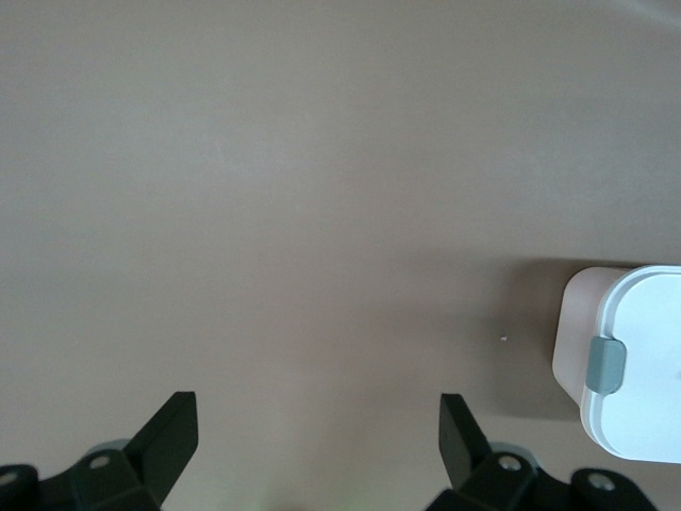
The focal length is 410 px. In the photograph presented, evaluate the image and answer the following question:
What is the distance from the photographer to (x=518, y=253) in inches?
24.16

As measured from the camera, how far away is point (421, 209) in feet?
1.986

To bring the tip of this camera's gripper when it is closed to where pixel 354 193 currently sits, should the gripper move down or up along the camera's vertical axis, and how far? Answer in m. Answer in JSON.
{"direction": "up", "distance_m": 0.160}

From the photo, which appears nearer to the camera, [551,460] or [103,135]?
[103,135]

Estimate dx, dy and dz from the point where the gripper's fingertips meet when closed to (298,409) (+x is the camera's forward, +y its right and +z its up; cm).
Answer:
(48.7, -6.2, -17.4)

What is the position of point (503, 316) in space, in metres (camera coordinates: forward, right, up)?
(0.628, 0.244, -0.086)

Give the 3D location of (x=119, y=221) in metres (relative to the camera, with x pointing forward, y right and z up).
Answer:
(0.611, -0.334, 0.057)

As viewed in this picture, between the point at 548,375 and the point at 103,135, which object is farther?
the point at 548,375

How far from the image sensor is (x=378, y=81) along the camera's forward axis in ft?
1.903

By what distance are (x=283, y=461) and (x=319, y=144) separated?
19.77 inches

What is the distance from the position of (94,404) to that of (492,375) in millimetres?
632

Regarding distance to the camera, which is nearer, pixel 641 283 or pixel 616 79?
pixel 641 283

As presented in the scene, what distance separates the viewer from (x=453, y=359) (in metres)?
0.638

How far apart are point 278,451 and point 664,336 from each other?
0.559 metres

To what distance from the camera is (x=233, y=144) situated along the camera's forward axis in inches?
23.37

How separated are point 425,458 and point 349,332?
0.244 m

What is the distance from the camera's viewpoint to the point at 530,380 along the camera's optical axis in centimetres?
64.2

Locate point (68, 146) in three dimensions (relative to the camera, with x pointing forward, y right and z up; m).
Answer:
(0.595, -0.401, 0.166)

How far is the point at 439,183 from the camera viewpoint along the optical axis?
600 mm

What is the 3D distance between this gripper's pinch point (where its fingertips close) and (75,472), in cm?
8.5

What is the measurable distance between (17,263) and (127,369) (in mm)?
229

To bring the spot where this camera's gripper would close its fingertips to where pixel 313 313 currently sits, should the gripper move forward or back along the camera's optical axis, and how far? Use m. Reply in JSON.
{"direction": "forward", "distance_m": 0.465}

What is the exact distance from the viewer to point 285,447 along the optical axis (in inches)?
26.05

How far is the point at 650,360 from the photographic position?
476 mm

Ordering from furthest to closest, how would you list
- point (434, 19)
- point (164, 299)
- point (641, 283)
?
point (164, 299) > point (434, 19) > point (641, 283)

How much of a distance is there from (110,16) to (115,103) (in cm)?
11.6

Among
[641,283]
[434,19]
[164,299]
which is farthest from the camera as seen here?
[164,299]
